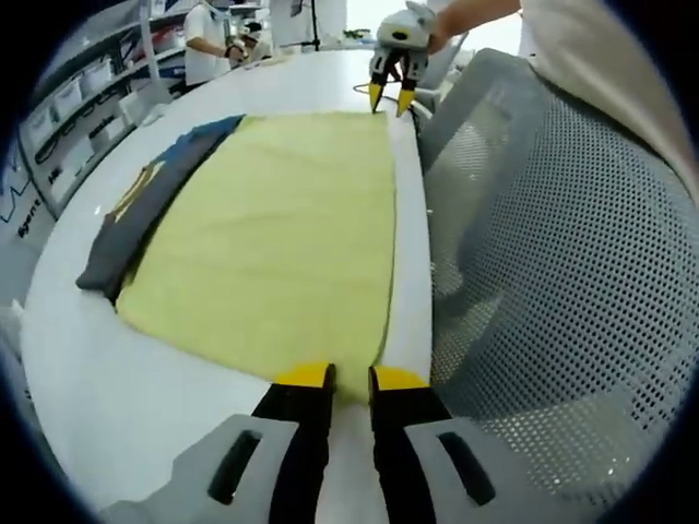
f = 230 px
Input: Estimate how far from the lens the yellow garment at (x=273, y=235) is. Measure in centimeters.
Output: Roughly 17.6 centimeters.
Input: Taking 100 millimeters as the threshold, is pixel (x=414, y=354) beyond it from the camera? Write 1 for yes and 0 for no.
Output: 1
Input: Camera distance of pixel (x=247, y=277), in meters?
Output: 0.155 meters, roughly.
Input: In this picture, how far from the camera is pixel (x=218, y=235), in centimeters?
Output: Its depth is about 17.8 centimeters.
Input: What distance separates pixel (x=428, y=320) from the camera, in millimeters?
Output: The depth is 142 millimeters.
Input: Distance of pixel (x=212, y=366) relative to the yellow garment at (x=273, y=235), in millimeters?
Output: Straight line: 109 millimeters.
